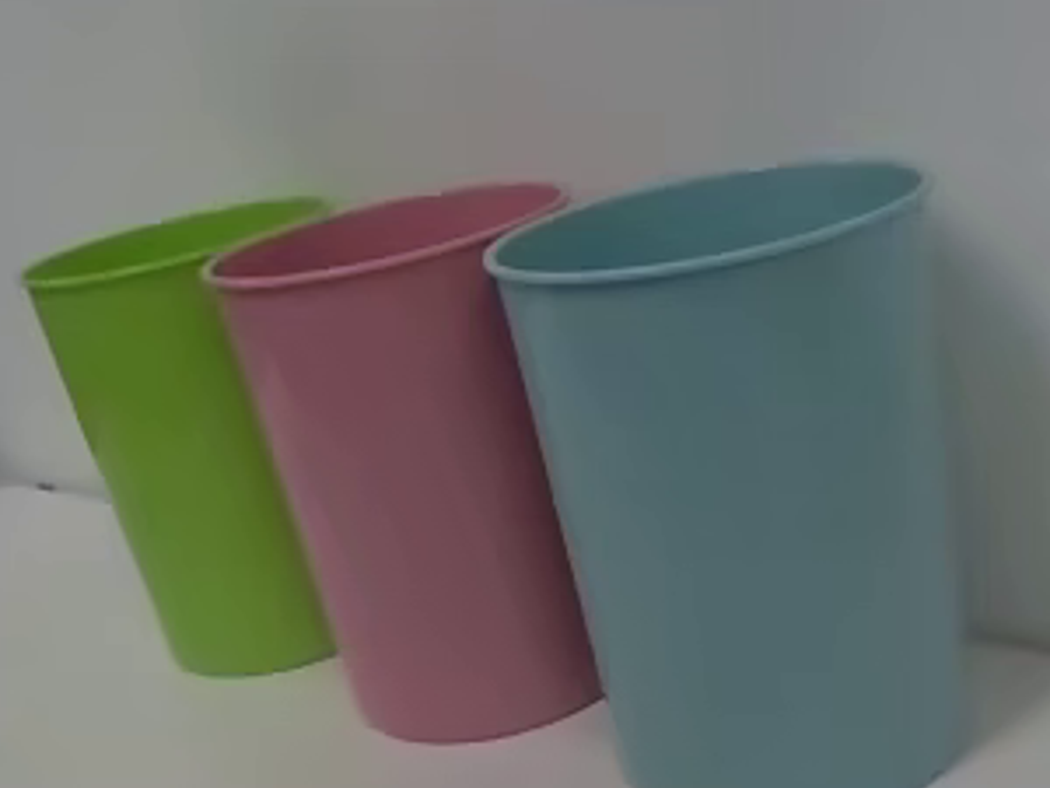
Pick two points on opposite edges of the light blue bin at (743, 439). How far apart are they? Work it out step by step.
True span ≈ 14.0 cm
Edges: (565, 527), (946, 476)
Span in the image = √((946 - 565)² + (527 - 476)²) = 384 px
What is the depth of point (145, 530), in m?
0.714
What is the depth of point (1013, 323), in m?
0.551
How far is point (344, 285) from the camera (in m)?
0.532
